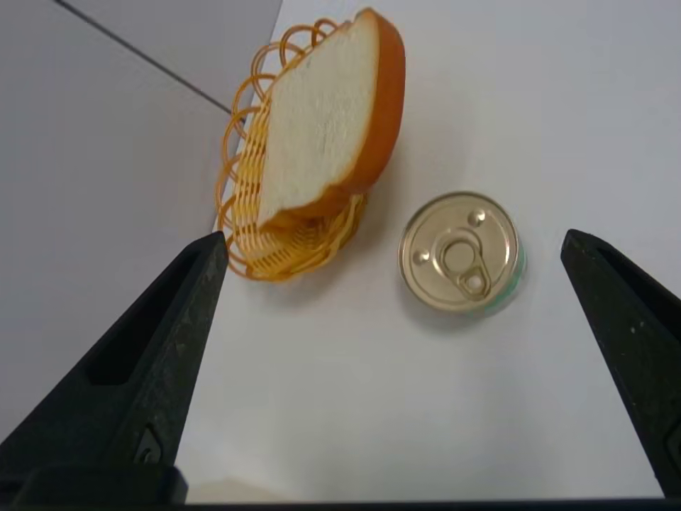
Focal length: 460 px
The tin @ (460, 251) appears at a camera distance of 244 mm.
In this image, the depth of the toast @ (324, 120) is roughly 257 mm.
The direct distance between the toast @ (324, 120) and the spot at pixel (666, 215) works out to 185 mm.
Between the spot at pixel (262, 336) and the spot at pixel (438, 216), the object deeper in the scene is the spot at pixel (262, 336).
The spot at pixel (567, 415) is at a depth of 228 mm.
